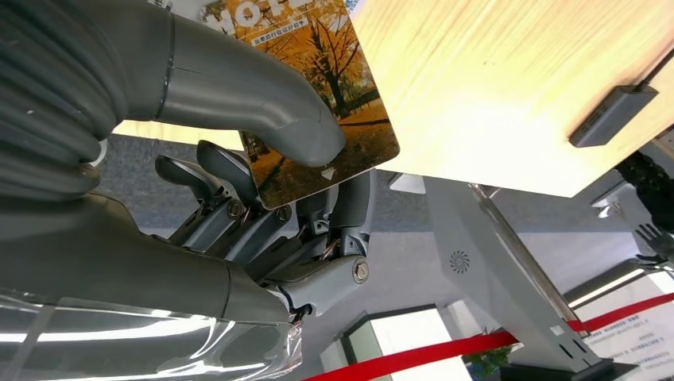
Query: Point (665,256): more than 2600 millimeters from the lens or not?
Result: no
